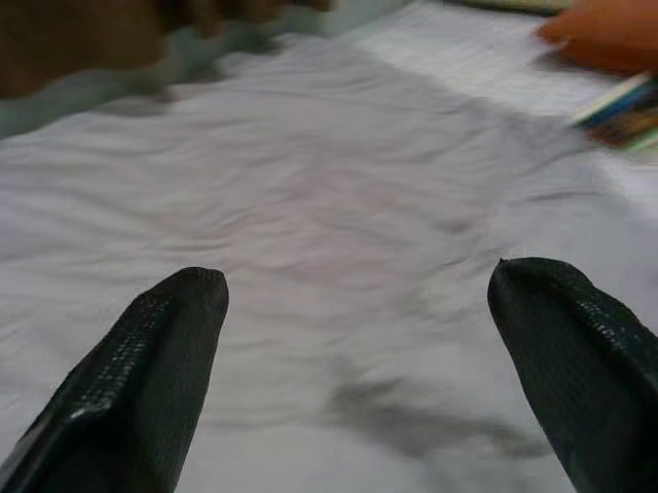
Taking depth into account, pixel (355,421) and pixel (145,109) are 73.9 cm apart.
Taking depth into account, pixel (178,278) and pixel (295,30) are 100.3 cm apart.
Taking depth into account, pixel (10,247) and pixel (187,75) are 51.9 cm apart.
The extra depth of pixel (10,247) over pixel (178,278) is 43.9 cm.
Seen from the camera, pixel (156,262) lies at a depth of 49.2 cm.
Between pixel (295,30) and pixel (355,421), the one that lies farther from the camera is pixel (295,30).
